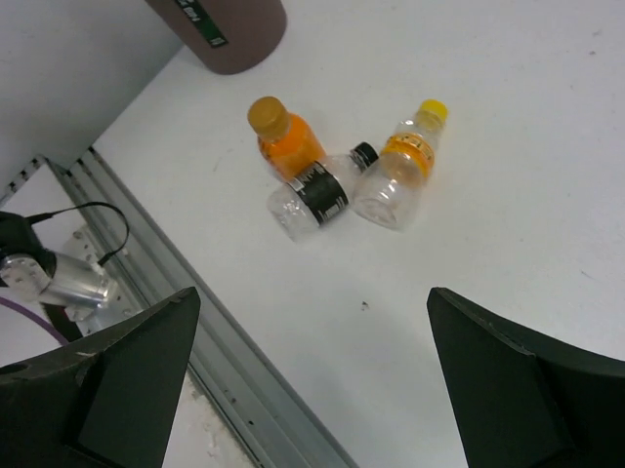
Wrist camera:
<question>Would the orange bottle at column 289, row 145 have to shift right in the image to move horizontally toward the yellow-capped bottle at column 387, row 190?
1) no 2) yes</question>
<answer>2</answer>
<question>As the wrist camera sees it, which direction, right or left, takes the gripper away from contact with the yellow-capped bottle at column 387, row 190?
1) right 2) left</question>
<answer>2</answer>
